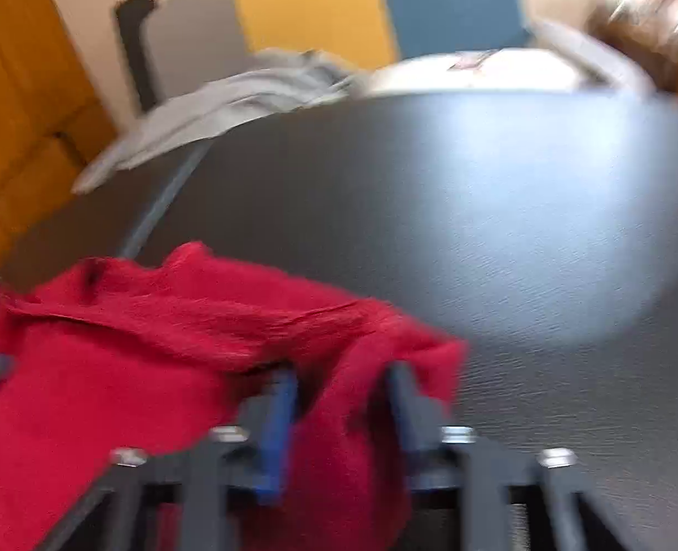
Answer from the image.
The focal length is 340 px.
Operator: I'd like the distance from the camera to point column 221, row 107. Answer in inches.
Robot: It's 26.5 in away.
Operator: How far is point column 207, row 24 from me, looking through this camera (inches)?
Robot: Estimated at 28.8 in.
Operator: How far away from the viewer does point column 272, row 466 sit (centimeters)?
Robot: Maybe 6.9 cm.
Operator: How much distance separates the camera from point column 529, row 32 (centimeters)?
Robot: I'd say 59.4 cm.
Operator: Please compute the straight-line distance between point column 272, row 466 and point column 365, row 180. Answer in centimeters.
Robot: Just about 23.5 cm.
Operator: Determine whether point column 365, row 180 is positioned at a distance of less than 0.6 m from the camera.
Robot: Yes.
